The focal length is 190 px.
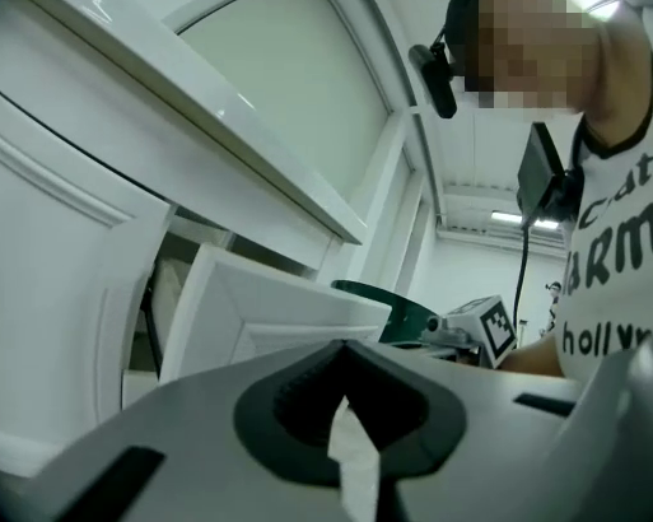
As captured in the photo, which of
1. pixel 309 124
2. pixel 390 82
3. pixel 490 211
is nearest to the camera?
pixel 309 124

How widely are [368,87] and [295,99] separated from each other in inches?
38.18

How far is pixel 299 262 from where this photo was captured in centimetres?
38.3

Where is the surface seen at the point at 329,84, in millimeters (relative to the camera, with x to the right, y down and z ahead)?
(-12, -1264, 1070)

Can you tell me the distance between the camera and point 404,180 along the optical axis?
2.393 m

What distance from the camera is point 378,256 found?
87.59 inches

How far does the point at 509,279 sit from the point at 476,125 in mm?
3248

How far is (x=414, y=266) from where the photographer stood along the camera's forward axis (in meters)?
3.004

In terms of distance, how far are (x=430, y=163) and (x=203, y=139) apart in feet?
10.302

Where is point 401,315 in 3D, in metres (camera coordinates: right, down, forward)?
(0.308, 0.229, 0.749)

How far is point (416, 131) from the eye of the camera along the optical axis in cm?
191.0

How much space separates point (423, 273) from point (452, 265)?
0.900 meters

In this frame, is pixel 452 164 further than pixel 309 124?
Yes

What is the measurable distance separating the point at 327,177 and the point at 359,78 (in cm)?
102.4

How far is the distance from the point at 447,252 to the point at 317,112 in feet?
13.487

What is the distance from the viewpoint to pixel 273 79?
0.796 meters

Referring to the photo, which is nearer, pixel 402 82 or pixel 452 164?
pixel 402 82

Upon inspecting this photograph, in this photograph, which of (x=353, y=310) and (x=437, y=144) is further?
(x=437, y=144)

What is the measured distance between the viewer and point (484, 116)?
1429 mm

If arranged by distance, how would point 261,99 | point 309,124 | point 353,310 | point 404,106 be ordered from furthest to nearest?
1. point 404,106
2. point 309,124
3. point 261,99
4. point 353,310

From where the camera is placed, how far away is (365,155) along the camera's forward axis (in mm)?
1607

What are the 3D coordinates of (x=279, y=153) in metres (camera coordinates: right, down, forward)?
(-0.067, -0.147, 0.241)

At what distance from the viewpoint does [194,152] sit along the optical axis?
0.194m
